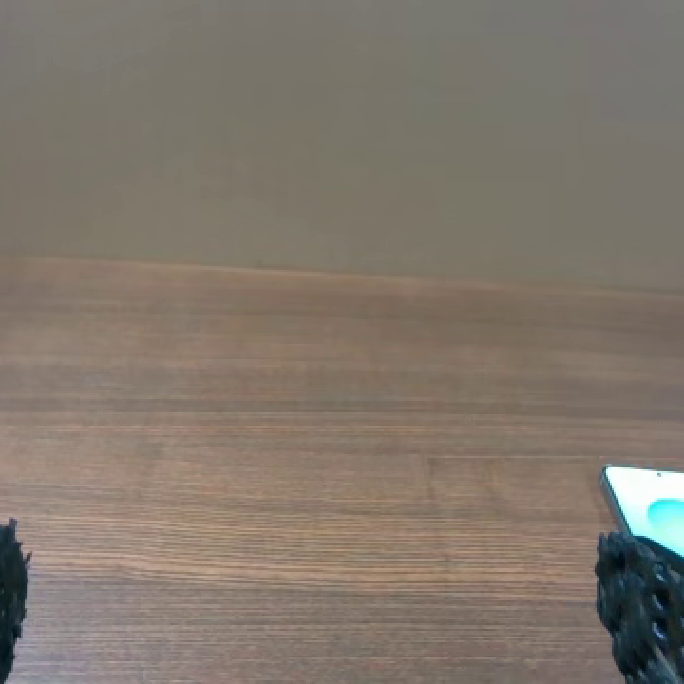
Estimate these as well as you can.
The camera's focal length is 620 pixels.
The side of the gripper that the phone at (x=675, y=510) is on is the right.
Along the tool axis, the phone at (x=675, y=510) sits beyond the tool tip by 20.1 centimetres.
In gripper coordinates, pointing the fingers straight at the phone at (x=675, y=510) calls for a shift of 20.1 centimetres right and 16.6 centimetres down.
